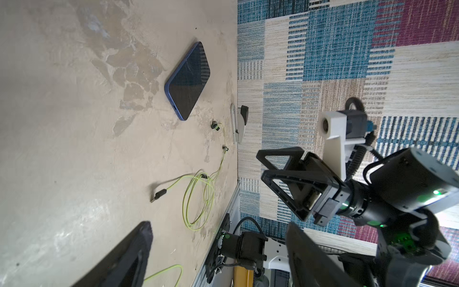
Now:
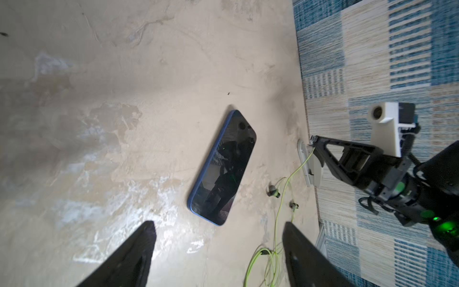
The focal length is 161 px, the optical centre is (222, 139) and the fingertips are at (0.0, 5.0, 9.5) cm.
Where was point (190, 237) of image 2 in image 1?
[164, 115]
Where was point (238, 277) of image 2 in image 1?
[188, 173]
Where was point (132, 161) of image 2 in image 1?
[135, 22]
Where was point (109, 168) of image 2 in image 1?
[120, 14]
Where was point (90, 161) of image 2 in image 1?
out of view
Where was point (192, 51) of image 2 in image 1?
out of view
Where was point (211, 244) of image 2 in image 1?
[175, 133]
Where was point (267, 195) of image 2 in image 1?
[210, 127]
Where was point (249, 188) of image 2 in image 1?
[201, 111]
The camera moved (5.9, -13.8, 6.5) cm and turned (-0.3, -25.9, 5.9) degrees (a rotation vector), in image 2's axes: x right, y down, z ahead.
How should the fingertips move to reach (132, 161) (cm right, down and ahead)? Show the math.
Match in image 1: (135, 22)
Lens distortion: small, but non-square pixels can throw off triangulation
Depth by eye ≈ 14.4 cm
Right of the camera = (x - centre x) × depth / focal length = (132 - 222) × 14.4 / 161 = -8.0 cm
Down from the camera = (y - centre y) × depth / focal length = (161 - 139) × 14.4 / 161 = 2.0 cm
From the fingertips = (right, down, depth) - fingertips = (-8.0, 2.0, 14.4) - (0.0, 5.0, 9.5) = (-8.0, -3.0, 4.9) cm
Between the fingers? no
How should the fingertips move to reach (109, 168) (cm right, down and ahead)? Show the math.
Match in image 1: (120, 14)
Lens distortion: small
With the camera's turn undone = (120, 14) rotated by (0.3, 25.9, -5.9) degrees = (194, 39)
Disparity in y = 39 - 168 = -129 px
Pixels from centre = 39 - 139 = -100 px
Depth = (focal length × move down - pixels from centre × move ahead) / disparity = (161 × (-13.8) - (-100) × 6.5) / (-129) = (-2221.8 - (-650)) / (-129) = -1571.8 / (-129) = 12.2 cm
Right of the camera = (x - centre x) × depth / focal length = (109 - 222) × 12.2 / 161 = -8.6 cm
Down from the camera = (y - centre y) × depth / focal length = (168 - 139) × 12.2 / 161 = 2.2 cm
From the fingertips = (right, down, depth) - fingertips = (-8.6, 2.2, 12.2) - (0.0, 5.0, 9.5) = (-8.6, -2.8, 2.7) cm
Between the fingers? no
